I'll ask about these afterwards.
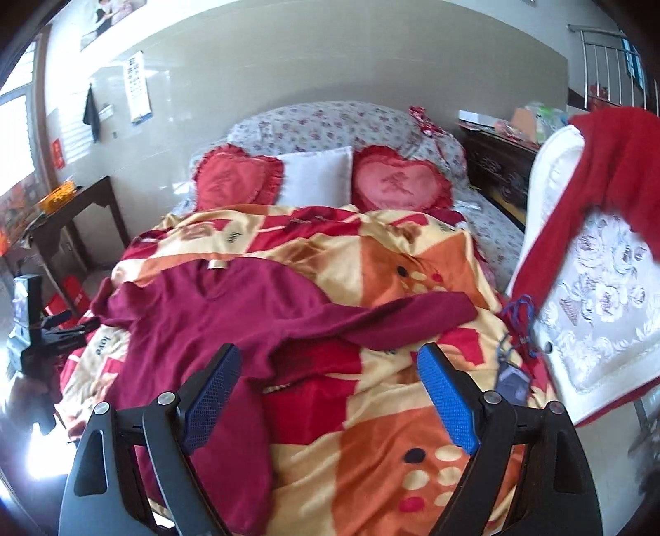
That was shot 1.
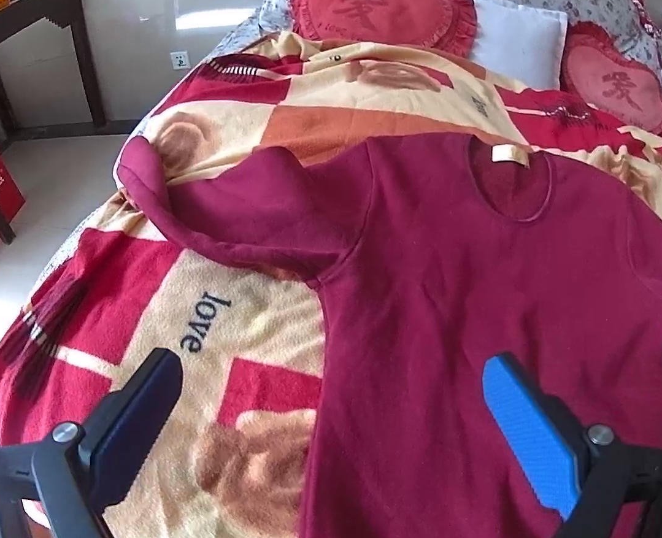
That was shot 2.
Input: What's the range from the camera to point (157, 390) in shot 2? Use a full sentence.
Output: Seen from the camera, point (157, 390) in shot 2 lies at a depth of 9.5 cm.
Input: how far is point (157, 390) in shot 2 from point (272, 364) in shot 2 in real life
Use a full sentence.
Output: In the real scene, point (272, 364) in shot 2 and point (157, 390) in shot 2 are separated by 18.1 cm, point to point.
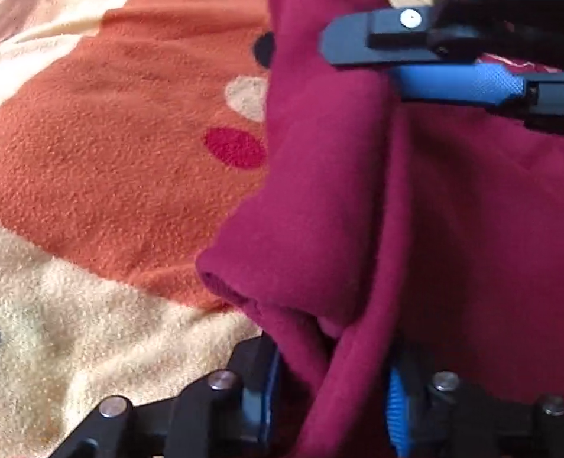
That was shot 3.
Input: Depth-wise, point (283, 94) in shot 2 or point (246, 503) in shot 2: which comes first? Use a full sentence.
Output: Of the two, point (283, 94) in shot 2 and point (246, 503) in shot 2, the one nearest the camera is point (246, 503) in shot 2.
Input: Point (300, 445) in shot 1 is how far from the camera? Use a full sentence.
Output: From the lens, point (300, 445) in shot 1 is about 27.9 cm away.
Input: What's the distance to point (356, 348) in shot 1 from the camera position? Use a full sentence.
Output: The camera sees point (356, 348) in shot 1 at a depth of 41.3 cm.
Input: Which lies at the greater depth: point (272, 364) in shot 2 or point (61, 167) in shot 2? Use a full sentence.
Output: Between point (272, 364) in shot 2 and point (61, 167) in shot 2, the object deeper in the scene is point (61, 167) in shot 2.
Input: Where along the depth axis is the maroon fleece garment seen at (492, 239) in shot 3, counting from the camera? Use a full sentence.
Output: In camera coordinates, the maroon fleece garment seen at (492, 239) in shot 3 has a depth of 15.6 cm.
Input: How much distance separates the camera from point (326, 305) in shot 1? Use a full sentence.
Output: Point (326, 305) in shot 1 sits 40.3 cm from the camera.
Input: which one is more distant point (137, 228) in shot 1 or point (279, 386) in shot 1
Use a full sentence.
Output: Of point (137, 228) in shot 1 and point (279, 386) in shot 1, the one with the larger depth is point (137, 228) in shot 1.
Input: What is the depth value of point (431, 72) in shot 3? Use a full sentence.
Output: From the look of it, point (431, 72) in shot 3 is 11.6 cm from the camera.
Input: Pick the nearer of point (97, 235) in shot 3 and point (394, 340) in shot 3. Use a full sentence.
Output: Of point (97, 235) in shot 3 and point (394, 340) in shot 3, nearest the camera position is point (394, 340) in shot 3.
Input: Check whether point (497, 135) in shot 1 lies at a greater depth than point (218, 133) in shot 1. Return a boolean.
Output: False
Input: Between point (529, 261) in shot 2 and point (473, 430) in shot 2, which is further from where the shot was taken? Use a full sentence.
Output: Between point (529, 261) in shot 2 and point (473, 430) in shot 2, the one that lies farther from the camera is point (529, 261) in shot 2.
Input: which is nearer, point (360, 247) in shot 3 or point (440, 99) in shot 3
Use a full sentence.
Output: Comparing point (360, 247) in shot 3 and point (440, 99) in shot 3, the smaller distance from the camera belongs to point (360, 247) in shot 3.
